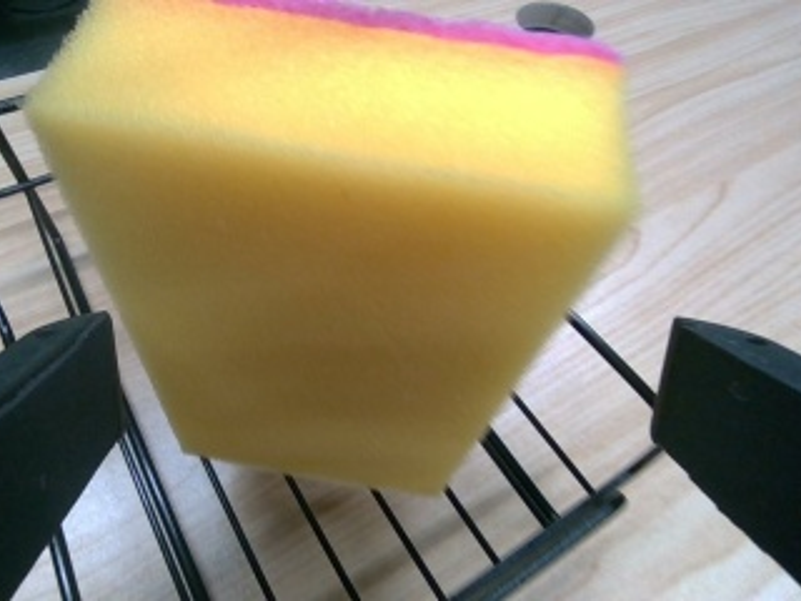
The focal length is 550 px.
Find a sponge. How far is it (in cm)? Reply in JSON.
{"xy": [344, 169], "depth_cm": 5.8}
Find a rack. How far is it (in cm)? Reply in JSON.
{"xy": [564, 522], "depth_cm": 13.4}
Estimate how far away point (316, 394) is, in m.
0.102
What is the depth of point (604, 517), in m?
0.134
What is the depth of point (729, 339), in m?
0.078
